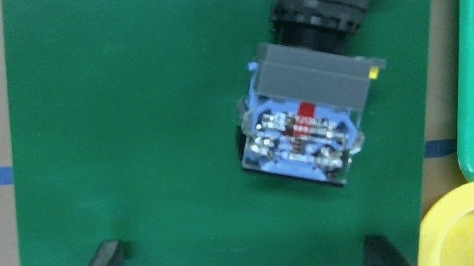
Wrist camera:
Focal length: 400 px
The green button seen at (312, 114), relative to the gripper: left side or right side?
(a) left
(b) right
b
